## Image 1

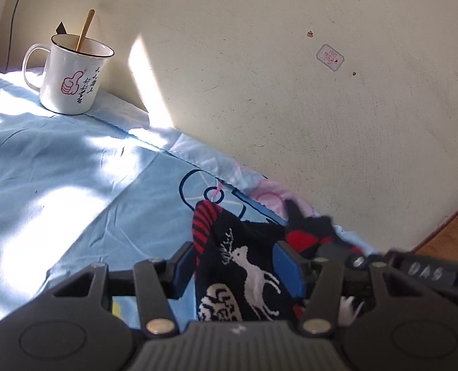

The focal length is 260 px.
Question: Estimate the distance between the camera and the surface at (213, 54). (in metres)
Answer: About 0.311 m.

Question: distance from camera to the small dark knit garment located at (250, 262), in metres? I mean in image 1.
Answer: About 0.231 m.

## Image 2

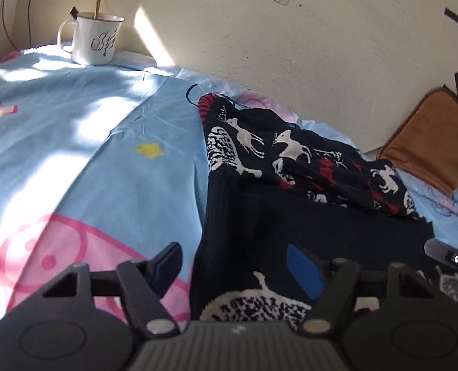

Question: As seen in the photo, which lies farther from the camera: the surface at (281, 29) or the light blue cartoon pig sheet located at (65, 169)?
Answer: The surface at (281, 29).

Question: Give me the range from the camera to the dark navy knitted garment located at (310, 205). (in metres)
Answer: About 0.279 m.

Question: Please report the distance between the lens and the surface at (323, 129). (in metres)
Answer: About 0.468 m.

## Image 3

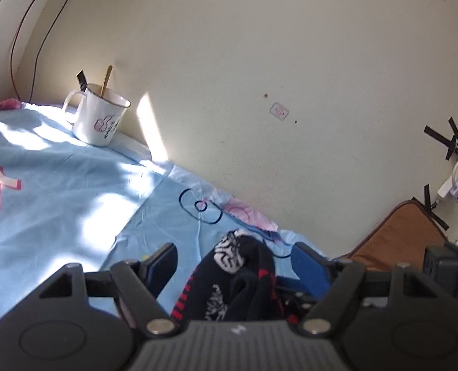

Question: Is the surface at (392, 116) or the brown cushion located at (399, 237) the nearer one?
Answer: The surface at (392, 116).

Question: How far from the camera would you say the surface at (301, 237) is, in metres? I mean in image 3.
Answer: About 0.523 m.

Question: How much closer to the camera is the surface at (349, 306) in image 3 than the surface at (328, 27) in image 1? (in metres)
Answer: 0.204 m.

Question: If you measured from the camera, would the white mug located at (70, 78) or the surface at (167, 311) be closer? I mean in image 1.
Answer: The surface at (167, 311).

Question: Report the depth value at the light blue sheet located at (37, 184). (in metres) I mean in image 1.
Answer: About 0.179 m.

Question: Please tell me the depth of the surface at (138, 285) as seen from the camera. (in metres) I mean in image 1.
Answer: About 0.081 m.

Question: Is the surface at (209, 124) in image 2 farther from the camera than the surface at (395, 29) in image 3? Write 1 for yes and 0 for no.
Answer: 0

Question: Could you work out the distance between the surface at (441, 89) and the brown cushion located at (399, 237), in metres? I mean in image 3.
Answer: About 0.392 m.

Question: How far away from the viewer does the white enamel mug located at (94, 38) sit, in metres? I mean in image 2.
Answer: About 0.341 m.

